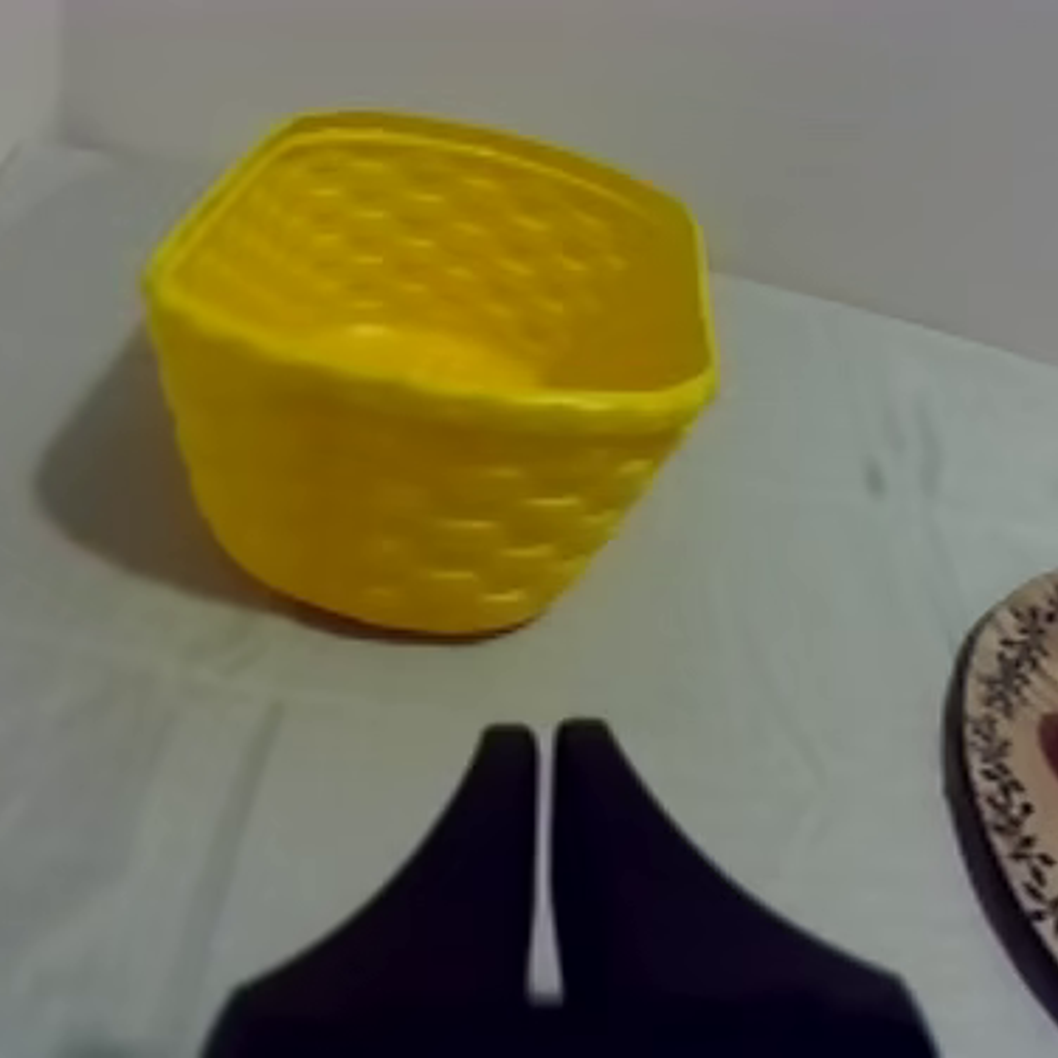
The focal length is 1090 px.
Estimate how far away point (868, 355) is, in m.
0.640
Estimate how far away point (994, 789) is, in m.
0.367
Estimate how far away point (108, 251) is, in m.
0.563
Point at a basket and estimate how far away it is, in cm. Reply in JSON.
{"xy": [429, 285], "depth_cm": 52.7}
